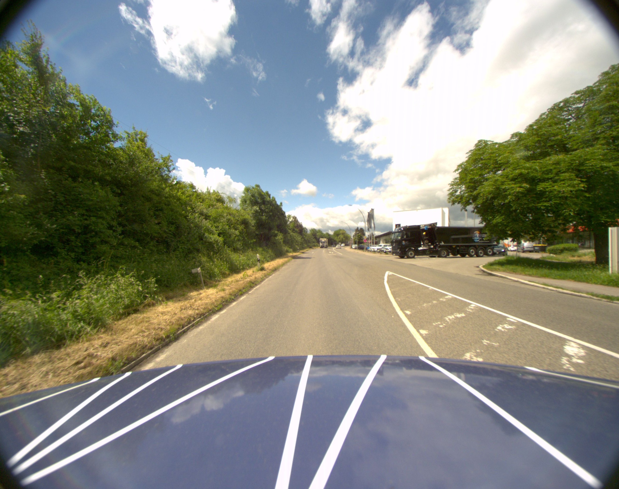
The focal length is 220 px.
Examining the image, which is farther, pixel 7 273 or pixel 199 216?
pixel 199 216

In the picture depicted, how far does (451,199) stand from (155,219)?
17824 millimetres

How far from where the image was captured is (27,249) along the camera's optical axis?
524 centimetres

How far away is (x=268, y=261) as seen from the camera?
20.8 metres

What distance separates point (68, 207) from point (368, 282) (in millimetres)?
10378

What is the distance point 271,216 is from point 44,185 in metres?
20.6

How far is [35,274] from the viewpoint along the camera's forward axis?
18.4 feet

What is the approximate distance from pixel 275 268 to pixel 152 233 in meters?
6.77

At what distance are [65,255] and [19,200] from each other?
5.44ft

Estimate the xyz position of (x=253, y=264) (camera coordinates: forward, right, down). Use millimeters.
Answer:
(16315, -4326, 1349)

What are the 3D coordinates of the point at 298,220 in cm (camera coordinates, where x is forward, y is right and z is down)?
(7055, -390, -864)

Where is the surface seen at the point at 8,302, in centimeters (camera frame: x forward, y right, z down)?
(469, -652, 119)

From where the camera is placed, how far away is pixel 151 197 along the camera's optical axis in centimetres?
996

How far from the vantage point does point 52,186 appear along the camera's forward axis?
643cm

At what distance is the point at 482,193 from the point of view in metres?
13.3

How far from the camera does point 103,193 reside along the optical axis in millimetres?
7560

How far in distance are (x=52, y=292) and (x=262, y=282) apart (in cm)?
616

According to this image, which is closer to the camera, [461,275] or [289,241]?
[461,275]

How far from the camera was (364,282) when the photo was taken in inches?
357

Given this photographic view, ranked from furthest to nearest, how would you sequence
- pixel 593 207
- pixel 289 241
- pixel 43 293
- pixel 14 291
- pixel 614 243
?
pixel 289 241, pixel 593 207, pixel 614 243, pixel 43 293, pixel 14 291

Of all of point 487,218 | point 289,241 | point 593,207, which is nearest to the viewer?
point 593,207

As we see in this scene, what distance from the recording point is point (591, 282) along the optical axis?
8284mm

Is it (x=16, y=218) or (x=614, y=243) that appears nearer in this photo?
(x=16, y=218)
